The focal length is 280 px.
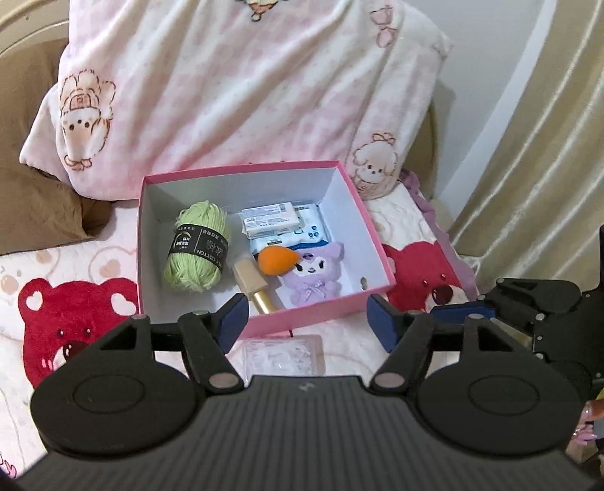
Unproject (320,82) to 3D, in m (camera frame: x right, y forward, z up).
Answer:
(0.020, 0.361, 0.222)

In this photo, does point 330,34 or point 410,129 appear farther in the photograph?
point 410,129

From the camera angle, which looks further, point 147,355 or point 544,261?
point 544,261

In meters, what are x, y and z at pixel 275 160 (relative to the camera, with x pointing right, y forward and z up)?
(-0.047, 0.421, 0.119)

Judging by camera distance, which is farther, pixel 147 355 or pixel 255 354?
pixel 255 354

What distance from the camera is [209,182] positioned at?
362 mm

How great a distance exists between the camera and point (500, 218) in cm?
63.8

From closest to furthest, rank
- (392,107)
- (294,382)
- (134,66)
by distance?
(294,382), (134,66), (392,107)

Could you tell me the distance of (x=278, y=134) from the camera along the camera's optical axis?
39.7cm

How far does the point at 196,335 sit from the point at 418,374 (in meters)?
0.066

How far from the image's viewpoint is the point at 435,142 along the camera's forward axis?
68.3 centimetres

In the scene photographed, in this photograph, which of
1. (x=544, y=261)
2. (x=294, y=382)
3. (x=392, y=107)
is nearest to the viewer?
(x=294, y=382)

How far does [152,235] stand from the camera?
1.118 ft

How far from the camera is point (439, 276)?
459 millimetres

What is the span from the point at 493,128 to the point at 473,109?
0.380 feet

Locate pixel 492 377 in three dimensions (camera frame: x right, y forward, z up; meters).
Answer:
(0.048, 0.055, -0.036)

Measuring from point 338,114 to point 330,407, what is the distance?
0.411 metres

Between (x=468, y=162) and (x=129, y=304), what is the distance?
3.390 feet

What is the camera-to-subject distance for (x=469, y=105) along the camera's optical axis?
68.1 cm

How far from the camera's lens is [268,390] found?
0.059 m

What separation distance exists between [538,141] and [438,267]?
1.400 ft

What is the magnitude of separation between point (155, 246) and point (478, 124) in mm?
949

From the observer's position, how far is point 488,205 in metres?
0.636
